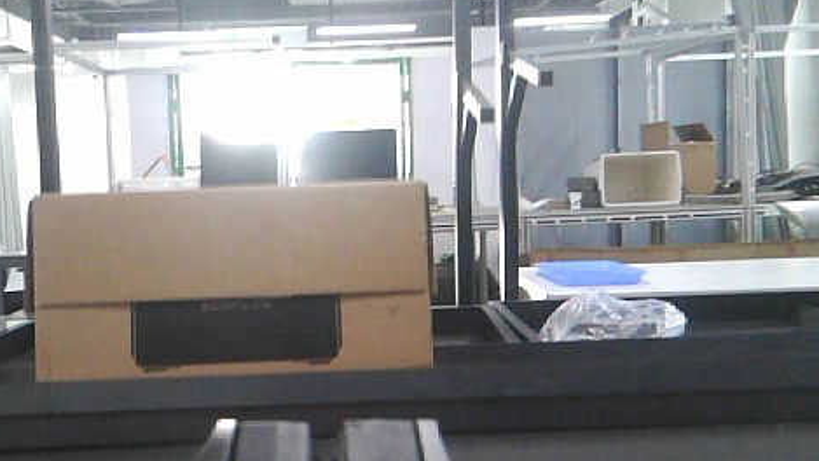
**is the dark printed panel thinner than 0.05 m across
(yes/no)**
No.

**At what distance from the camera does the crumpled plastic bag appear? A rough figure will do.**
1.7 m.

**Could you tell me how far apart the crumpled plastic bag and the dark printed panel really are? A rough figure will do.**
1.0 m.

